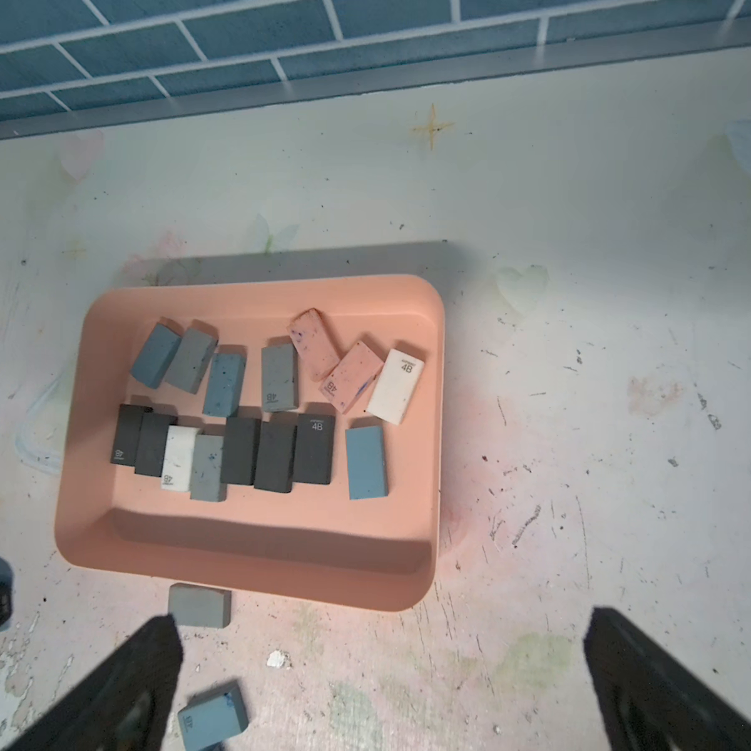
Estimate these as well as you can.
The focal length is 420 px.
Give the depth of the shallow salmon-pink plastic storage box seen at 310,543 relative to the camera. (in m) 0.296
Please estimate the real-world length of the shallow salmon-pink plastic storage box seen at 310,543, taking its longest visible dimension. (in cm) 27.5
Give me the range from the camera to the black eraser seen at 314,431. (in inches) 11.6
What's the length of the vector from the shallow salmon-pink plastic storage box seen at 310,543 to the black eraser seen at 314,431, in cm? 7.3
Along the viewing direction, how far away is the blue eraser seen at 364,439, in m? 0.287
